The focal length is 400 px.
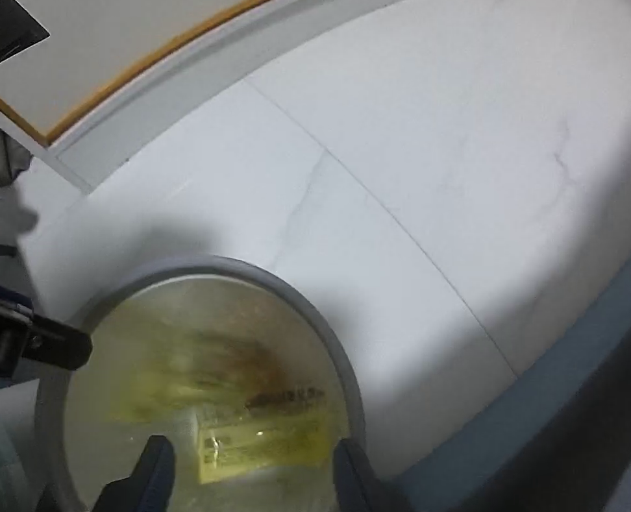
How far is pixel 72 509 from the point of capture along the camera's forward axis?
0.182 meters

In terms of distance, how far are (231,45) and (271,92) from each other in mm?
98

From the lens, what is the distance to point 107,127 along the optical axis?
0.497 metres

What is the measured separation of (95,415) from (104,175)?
43.2 cm

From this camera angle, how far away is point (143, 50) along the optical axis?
17.66 inches

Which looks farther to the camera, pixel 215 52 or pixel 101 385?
pixel 215 52

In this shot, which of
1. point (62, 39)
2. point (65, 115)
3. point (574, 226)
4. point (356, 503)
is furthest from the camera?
point (574, 226)

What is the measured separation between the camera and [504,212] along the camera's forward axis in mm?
497

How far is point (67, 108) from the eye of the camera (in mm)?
431

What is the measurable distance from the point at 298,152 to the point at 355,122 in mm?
96

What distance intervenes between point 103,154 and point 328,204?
0.338 metres

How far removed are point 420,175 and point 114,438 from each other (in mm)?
469

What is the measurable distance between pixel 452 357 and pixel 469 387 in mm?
40

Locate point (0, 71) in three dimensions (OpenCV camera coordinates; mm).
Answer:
(-333, -239, 316)

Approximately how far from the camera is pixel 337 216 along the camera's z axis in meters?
0.508

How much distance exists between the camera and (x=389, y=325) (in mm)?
458

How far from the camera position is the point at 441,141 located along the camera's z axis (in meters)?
0.539

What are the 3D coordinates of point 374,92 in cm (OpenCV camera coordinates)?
(9.5, -25.2, 57.4)

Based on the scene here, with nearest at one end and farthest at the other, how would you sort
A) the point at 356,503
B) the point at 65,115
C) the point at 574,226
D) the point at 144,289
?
the point at 356,503, the point at 144,289, the point at 65,115, the point at 574,226

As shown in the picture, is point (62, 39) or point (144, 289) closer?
point (144, 289)

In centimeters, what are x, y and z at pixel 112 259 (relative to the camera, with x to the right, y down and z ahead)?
(-28.4, -0.5, 51.7)

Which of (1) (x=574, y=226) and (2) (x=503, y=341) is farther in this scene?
(1) (x=574, y=226)

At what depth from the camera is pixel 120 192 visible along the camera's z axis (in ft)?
1.815
